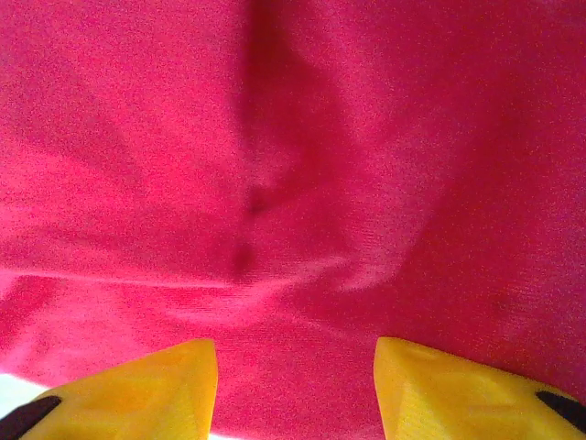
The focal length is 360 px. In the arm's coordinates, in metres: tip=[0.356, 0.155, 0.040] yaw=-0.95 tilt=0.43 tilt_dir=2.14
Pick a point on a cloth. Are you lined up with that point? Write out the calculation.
Cloth: at (294, 182)
Spot straight below the gripper: (313, 324)
Gap right in the picture ~ -0.006 m
Gap up in the picture ~ 0.043 m
Picture right, in the arm's axes = (cos(yaw), sin(yaw)) = (cos(-0.95), sin(-0.95)) = (0.582, -0.813)
Picture up, in the arm's axes = (-sin(yaw), cos(yaw)) = (0.813, 0.582)
Move = gap right * picture right + gap up * picture up = -0.006 * (0.582, -0.813) + 0.043 * (0.813, 0.582) = (0.031, 0.030) m
Goal = tip + move = (0.356, 0.155) + (0.031, 0.030) = (0.387, 0.185) m
Distance to move = sqrt(0.031**2 + 0.030**2) = 0.043 m
Lined up (within 0.02 m)? 0.043 >= 0.02, so no
